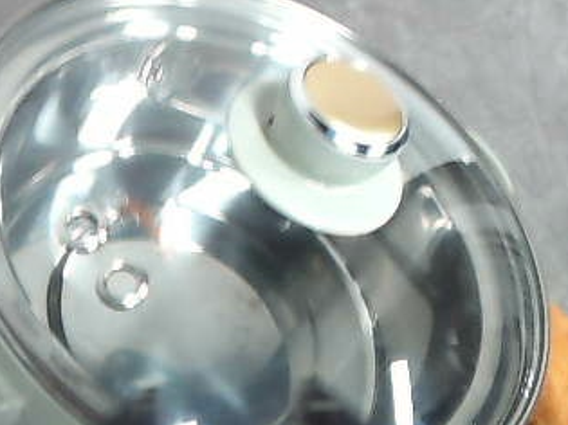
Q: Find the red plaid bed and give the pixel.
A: No red plaid bed visible
